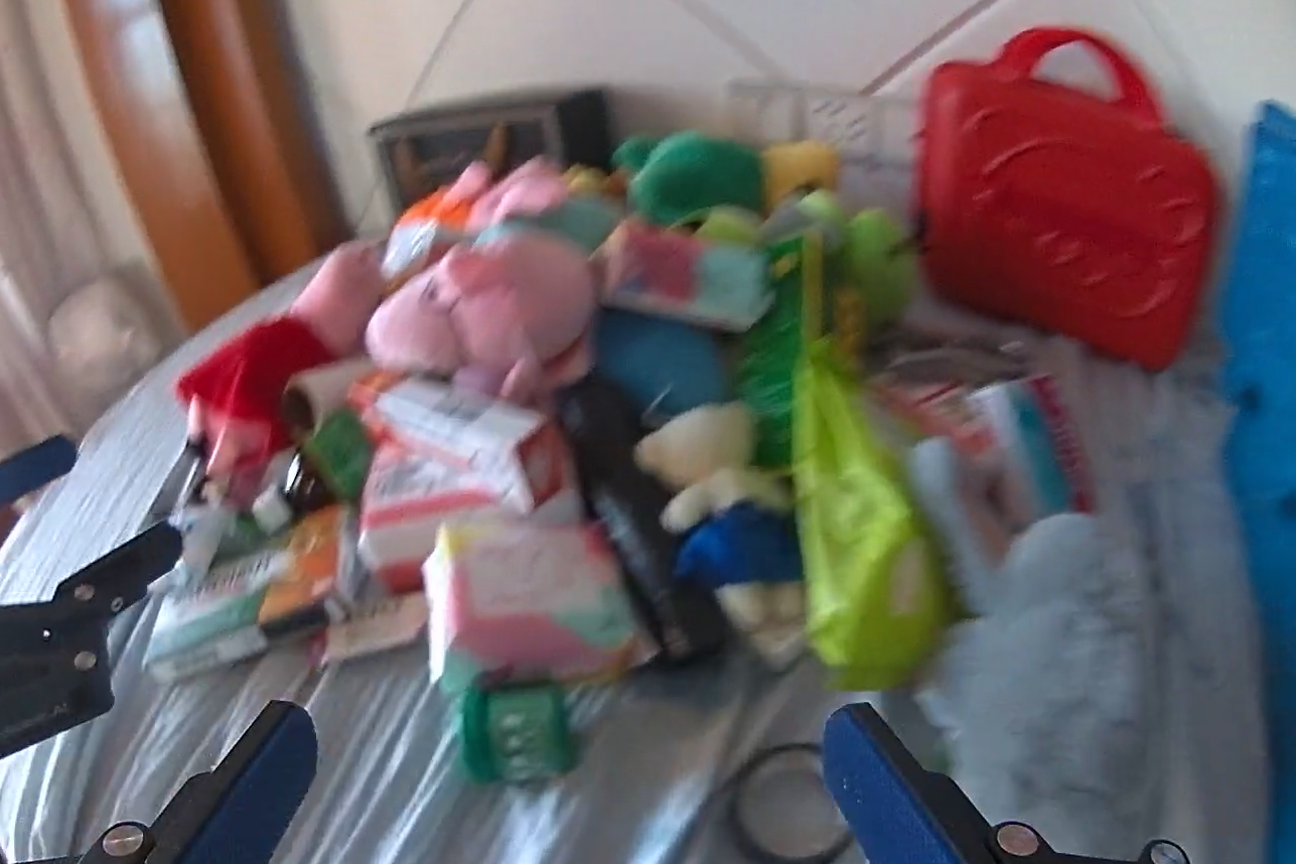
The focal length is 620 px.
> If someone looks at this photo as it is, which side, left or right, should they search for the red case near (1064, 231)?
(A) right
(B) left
(A)
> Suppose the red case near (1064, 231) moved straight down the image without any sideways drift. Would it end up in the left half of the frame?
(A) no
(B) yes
(A)
